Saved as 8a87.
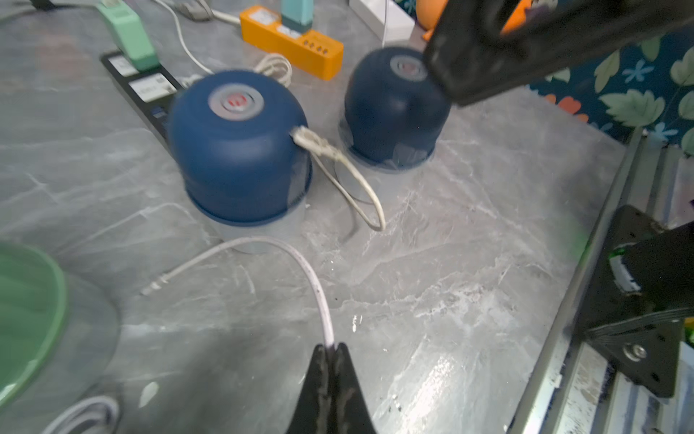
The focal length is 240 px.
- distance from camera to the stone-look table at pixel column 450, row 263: 0.237 meters
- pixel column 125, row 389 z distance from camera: 0.159 meters
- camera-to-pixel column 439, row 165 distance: 0.304 meters
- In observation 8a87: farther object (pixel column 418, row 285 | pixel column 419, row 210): pixel column 419, row 210
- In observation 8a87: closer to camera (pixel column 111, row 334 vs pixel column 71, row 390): pixel column 71, row 390
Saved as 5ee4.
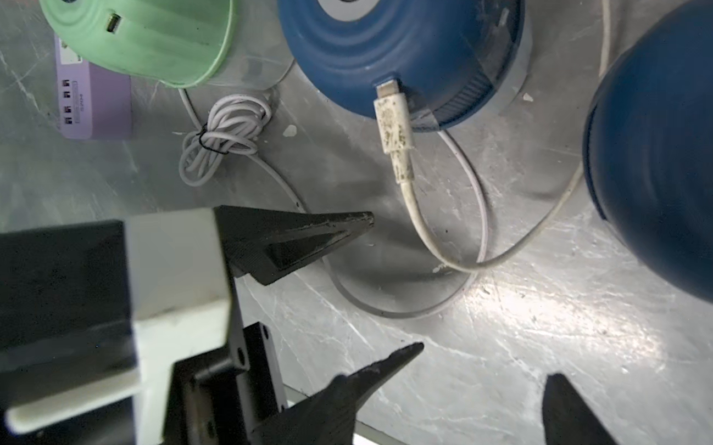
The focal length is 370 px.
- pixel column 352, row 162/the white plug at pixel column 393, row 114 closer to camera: the white plug at pixel column 393, row 114
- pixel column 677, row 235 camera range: 0.078 meters
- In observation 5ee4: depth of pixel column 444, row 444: 0.257 meters
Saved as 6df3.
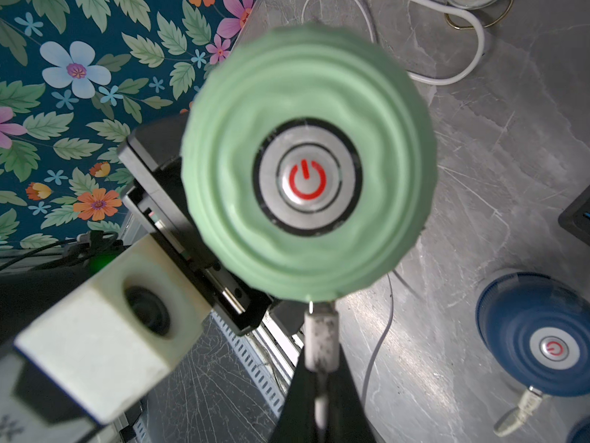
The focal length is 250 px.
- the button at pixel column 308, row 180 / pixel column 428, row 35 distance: 0.395 meters
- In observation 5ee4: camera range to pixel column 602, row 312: 0.184 meters
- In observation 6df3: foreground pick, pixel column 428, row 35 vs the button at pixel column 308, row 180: the button at pixel column 308, row 180
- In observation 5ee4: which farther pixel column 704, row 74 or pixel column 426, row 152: pixel column 426, row 152
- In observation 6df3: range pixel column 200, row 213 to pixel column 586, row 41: 0.432 meters
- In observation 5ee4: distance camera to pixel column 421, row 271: 0.245 meters
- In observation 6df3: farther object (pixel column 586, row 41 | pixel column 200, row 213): pixel column 586, row 41
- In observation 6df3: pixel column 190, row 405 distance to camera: 0.548 meters
